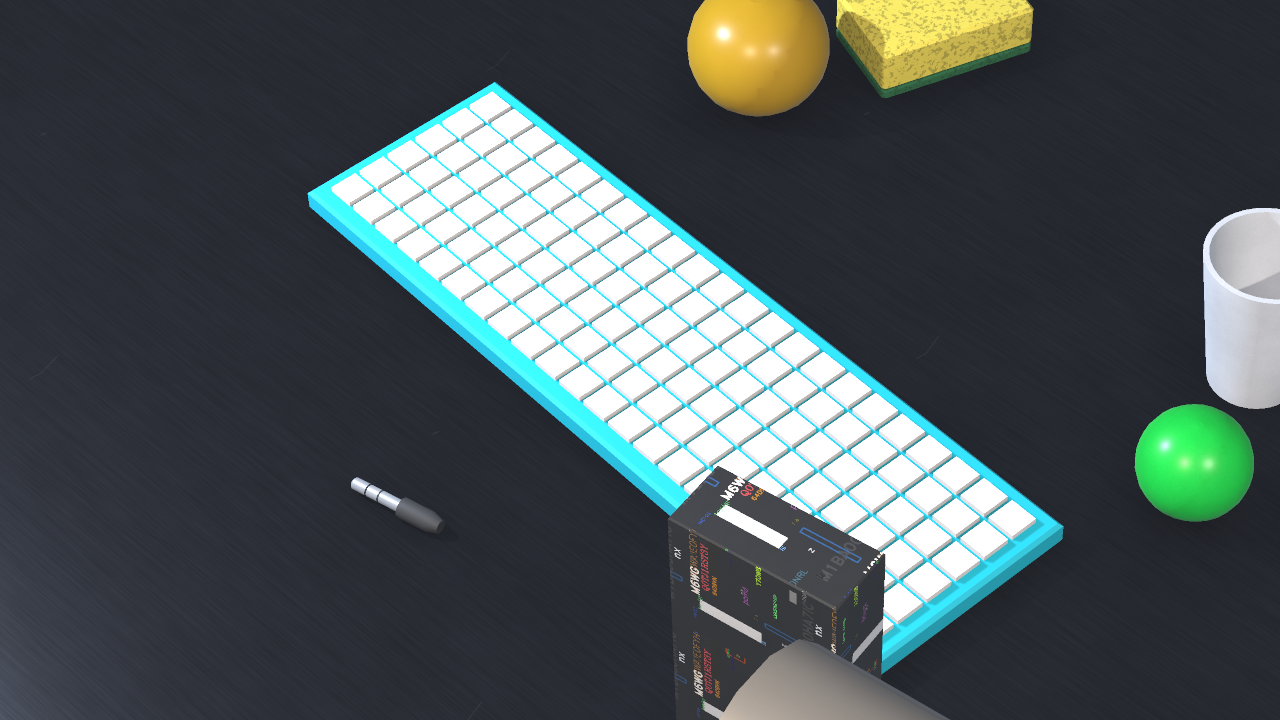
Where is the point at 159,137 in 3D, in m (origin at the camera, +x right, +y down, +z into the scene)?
(-0.266, -0.123, 1.748)

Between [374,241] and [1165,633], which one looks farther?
[374,241]

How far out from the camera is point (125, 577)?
1.535m

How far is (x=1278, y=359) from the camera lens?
1551 mm

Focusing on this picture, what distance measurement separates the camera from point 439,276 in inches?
64.69

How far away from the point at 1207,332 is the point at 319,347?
0.452 meters

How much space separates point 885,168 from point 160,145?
1.309ft

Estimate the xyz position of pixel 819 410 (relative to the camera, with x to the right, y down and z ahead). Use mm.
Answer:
(89, 25, 1571)

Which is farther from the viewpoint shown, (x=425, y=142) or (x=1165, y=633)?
(x=425, y=142)

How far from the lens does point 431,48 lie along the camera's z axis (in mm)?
1790

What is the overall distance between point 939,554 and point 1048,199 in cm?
26.8

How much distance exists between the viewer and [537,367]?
1.601 m

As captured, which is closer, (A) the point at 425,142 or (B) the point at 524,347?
(B) the point at 524,347

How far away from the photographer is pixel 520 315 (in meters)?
1.622

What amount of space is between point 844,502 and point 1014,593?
0.304 feet

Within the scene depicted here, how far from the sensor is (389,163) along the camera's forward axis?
170.2 centimetres

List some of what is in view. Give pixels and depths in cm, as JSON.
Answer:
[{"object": "keyboard", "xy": [674, 353], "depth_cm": 160.4}]

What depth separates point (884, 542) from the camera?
151.2 centimetres
